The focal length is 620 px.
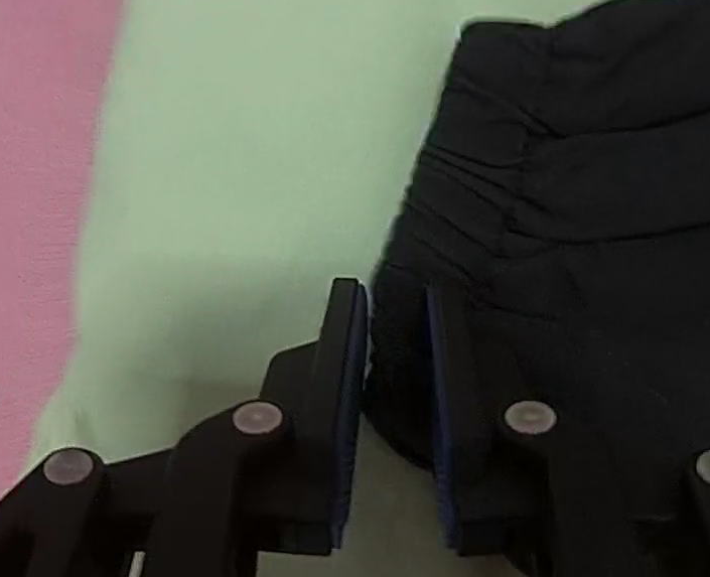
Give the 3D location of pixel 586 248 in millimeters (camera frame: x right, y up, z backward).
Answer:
(48, 7, -125)

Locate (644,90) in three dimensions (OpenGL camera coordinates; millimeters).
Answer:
(65, 43, -124)

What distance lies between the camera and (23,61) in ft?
0.62

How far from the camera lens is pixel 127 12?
0.561 feet

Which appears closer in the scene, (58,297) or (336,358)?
(336,358)

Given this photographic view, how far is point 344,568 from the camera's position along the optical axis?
0.436ft

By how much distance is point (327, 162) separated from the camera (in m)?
0.15

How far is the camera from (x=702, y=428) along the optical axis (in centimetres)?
11.4

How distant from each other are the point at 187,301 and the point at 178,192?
2.8 centimetres

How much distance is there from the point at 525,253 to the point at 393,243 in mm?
29

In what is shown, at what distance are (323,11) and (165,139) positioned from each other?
0.179 ft

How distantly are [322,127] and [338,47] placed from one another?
2.2 cm

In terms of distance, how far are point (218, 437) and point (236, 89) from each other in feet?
0.34

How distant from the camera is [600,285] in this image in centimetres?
12.3

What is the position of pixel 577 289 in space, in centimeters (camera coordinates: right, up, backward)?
(4.6, -0.1, -12.5)

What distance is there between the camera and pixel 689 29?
4.80 inches

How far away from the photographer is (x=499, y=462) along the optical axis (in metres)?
0.08

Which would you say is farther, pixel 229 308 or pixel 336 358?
pixel 229 308

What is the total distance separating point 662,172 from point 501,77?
43 millimetres

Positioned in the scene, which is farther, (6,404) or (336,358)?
(6,404)

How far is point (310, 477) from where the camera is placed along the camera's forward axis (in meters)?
0.08
